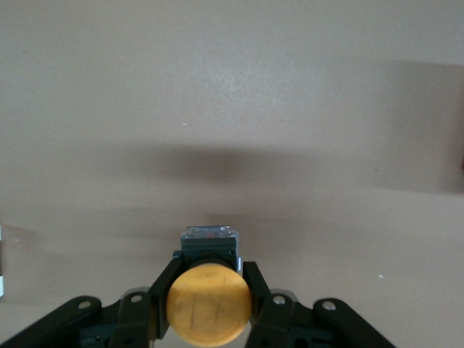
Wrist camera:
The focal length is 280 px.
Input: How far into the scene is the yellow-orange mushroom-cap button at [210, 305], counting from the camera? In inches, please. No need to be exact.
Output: 5 inches
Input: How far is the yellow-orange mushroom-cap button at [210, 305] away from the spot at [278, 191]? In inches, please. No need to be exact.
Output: 6 inches
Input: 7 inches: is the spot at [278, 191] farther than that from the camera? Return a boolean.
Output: true
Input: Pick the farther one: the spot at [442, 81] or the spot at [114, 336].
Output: the spot at [442, 81]
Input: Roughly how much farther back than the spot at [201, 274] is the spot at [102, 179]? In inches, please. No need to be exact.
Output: 5 inches
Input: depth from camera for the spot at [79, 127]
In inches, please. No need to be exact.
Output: 10 inches
